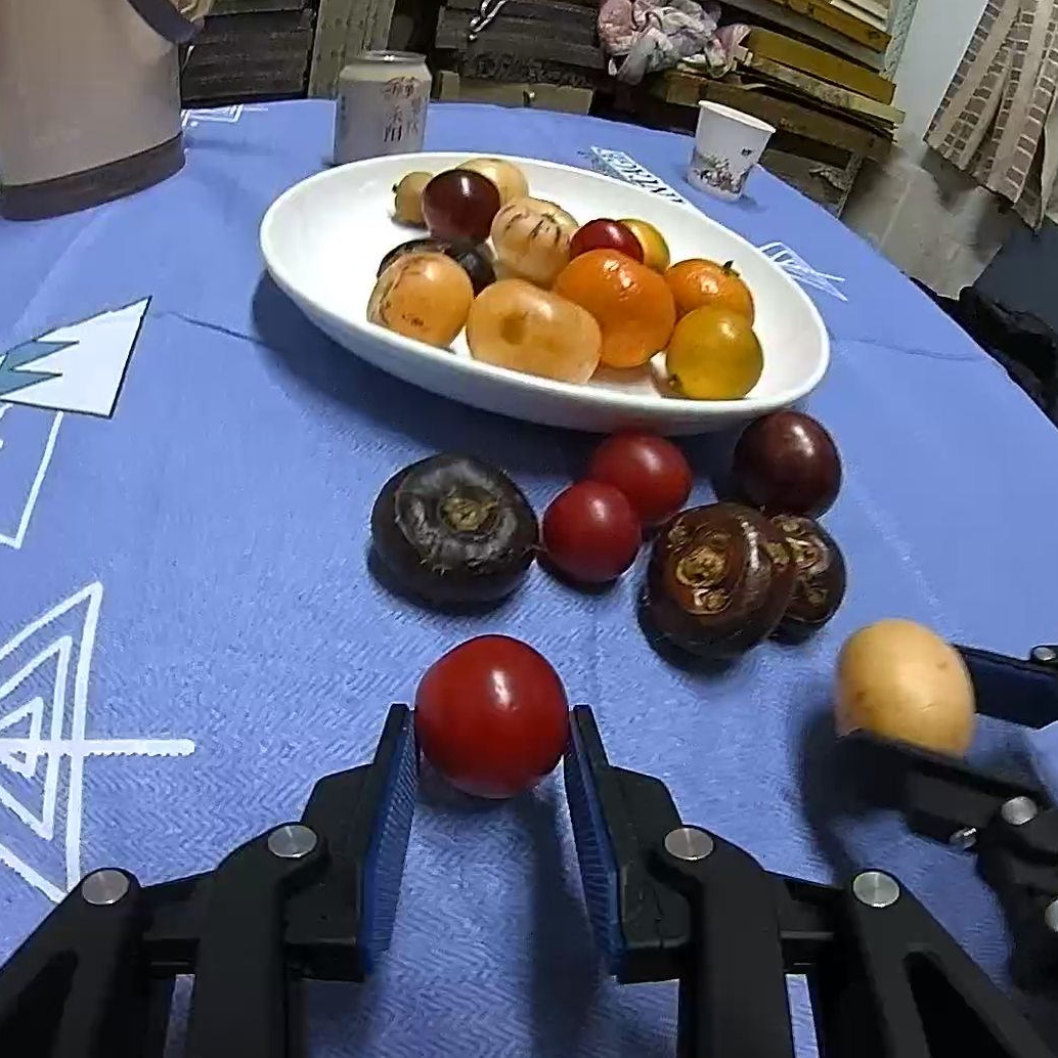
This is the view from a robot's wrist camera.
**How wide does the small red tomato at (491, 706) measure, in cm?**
3cm

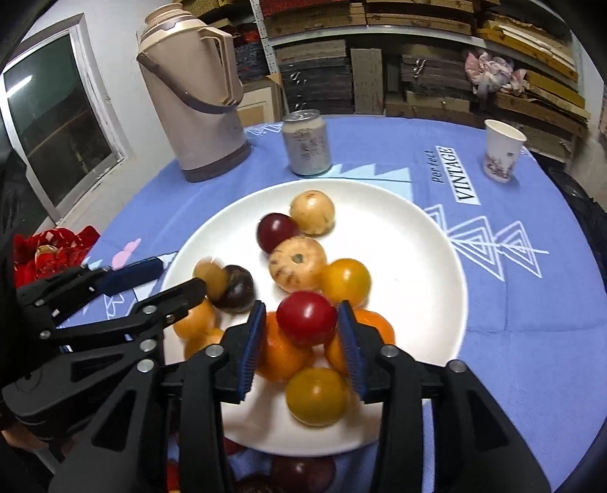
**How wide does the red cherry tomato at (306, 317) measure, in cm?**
3cm

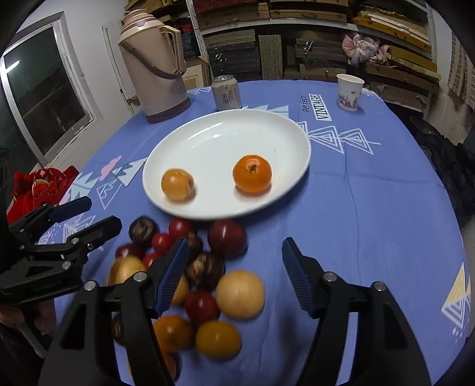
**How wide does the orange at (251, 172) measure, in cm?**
5cm

